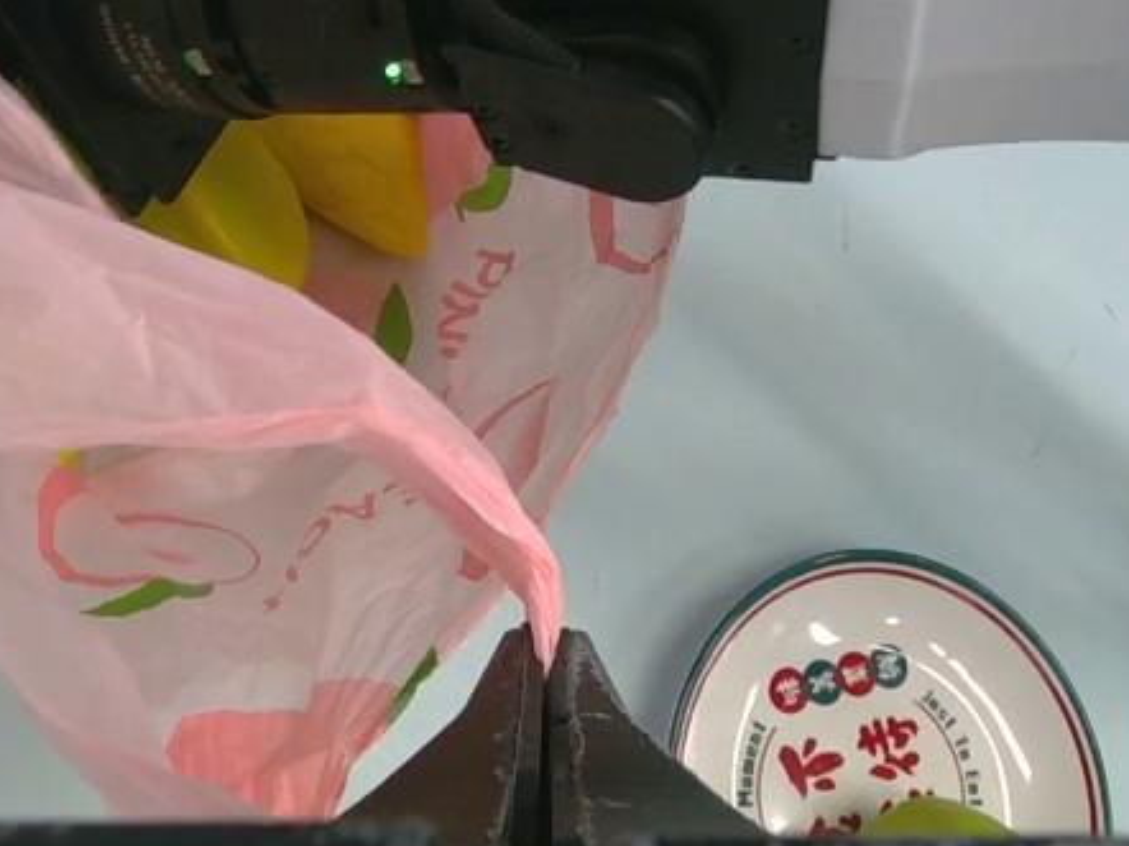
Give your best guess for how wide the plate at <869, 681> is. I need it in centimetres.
Probably around 10.3 cm.
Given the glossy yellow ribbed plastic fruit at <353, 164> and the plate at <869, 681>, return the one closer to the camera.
The nearer one is the glossy yellow ribbed plastic fruit.
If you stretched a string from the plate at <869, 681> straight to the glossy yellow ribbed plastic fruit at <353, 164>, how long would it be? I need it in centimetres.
28.5 cm
